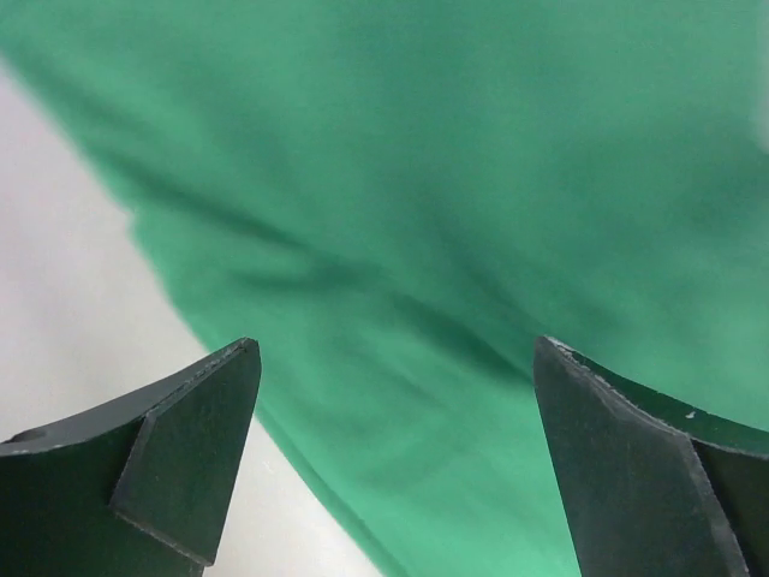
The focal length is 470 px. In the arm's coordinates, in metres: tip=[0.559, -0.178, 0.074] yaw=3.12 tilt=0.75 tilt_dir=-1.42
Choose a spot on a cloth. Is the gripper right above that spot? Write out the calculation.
Cloth: at (391, 191)
Where the gripper would land: (406, 330)
Gap right in the image ≈ -0.005 m
Gap up in the image ≈ 0.051 m
Image right, in the arm's axes = (cos(yaw), sin(yaw)) = (cos(3.12), sin(3.12)) = (-1.000, 0.022)
Image up, in the arm's axes = (-sin(yaw), cos(yaw)) = (-0.022, -1.000)
Move = gap right × image right + gap up × image up = -0.005 × (-1.000, 0.022) + 0.051 × (-0.022, -1.000) = (0.004, -0.051) m
Goal = tip + move = (0.559, -0.178) + (0.004, -0.051) = (0.563, -0.229) m
Length of the move = √(0.004² + (-0.051)²) = 0.051 m
Lined up (within 0.02 m)? 0.051 ≥ 0.02, so no
